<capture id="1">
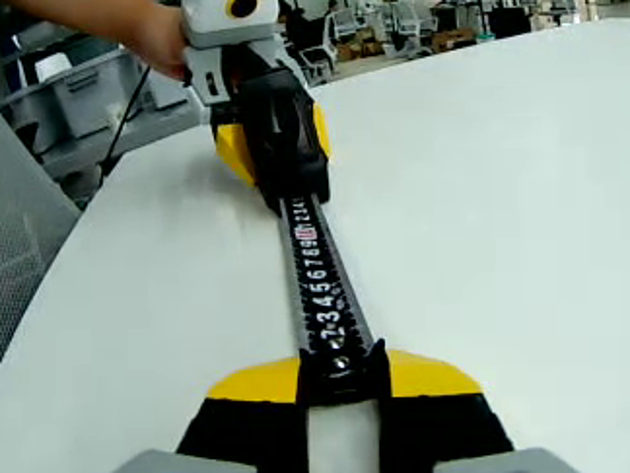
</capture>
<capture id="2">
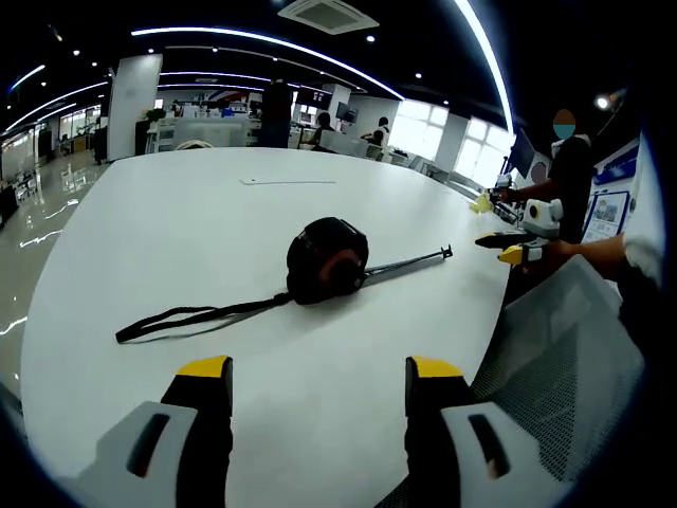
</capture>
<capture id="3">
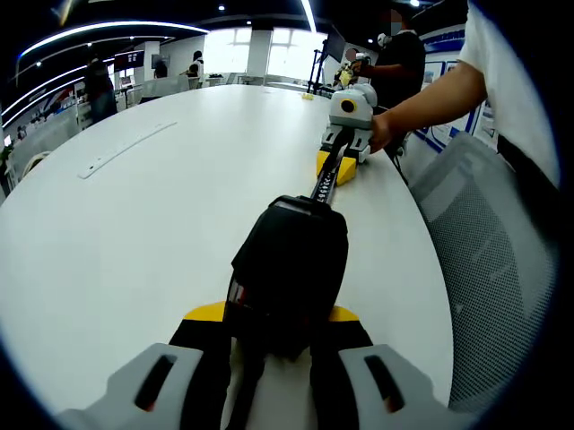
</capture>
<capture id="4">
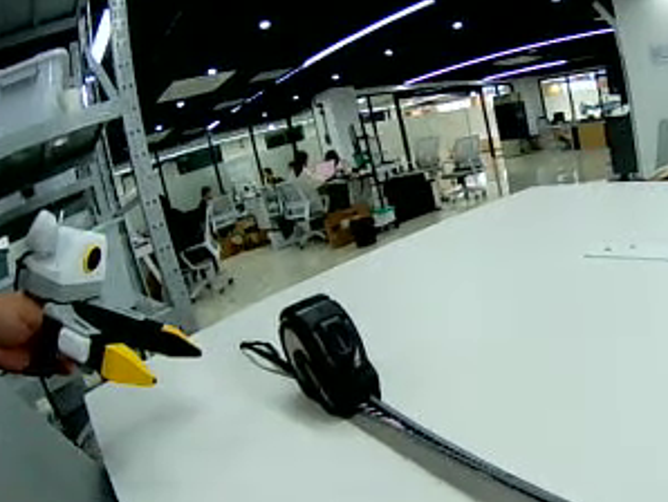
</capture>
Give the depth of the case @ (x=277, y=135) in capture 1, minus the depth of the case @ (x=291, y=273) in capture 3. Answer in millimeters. 177
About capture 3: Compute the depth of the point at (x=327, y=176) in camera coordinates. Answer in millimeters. 255
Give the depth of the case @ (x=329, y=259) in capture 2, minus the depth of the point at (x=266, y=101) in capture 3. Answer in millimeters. -535
